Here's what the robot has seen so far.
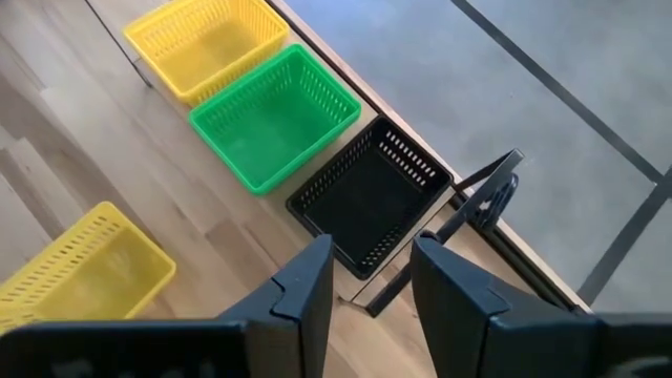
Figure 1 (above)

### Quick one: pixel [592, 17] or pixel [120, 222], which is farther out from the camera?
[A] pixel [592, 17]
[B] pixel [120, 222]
[A]

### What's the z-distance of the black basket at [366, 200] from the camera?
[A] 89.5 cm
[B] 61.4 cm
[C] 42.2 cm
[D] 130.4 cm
[C]

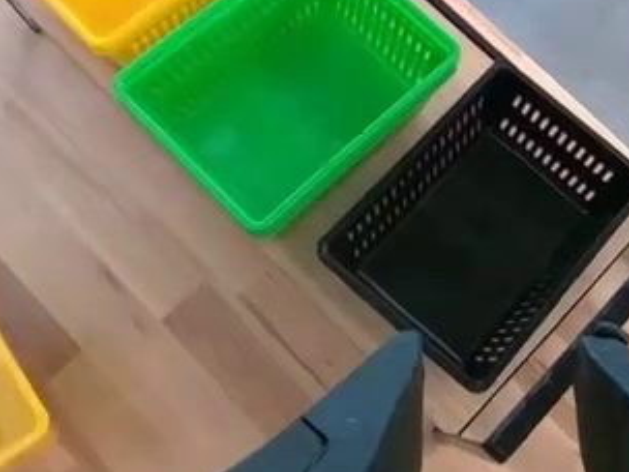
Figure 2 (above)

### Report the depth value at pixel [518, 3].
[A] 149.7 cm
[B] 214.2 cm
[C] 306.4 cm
[A]

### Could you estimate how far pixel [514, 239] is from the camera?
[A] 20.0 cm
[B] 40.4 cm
[B]

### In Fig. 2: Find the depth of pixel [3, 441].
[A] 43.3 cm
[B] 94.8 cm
[A]

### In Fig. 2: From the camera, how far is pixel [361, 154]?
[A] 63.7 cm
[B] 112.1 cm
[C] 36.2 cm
[C]

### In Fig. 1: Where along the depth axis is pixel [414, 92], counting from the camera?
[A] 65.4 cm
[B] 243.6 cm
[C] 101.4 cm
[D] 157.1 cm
[D]

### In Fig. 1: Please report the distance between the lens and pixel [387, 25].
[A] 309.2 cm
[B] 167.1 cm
[B]

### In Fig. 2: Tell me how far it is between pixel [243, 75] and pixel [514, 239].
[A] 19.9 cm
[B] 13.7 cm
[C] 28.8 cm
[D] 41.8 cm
[A]

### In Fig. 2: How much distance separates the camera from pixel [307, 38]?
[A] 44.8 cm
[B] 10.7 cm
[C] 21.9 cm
[A]

